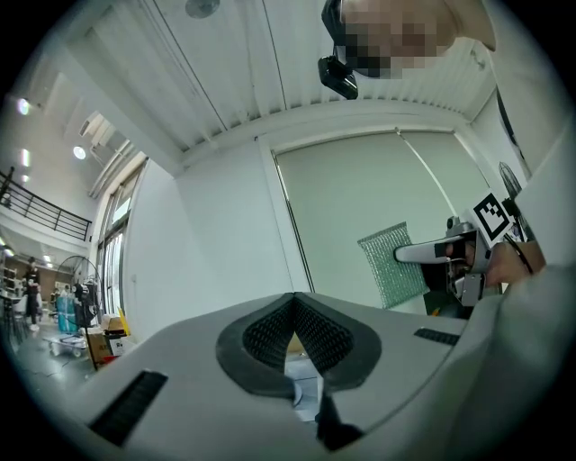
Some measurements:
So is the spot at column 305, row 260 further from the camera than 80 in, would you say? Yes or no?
No.
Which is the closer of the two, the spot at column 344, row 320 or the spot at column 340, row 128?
The spot at column 344, row 320.
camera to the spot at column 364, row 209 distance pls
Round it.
45 in.
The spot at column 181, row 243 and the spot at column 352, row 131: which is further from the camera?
The spot at column 352, row 131.
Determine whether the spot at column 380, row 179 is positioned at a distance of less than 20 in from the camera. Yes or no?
No.
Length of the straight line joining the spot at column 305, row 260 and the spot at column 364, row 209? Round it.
28 in.
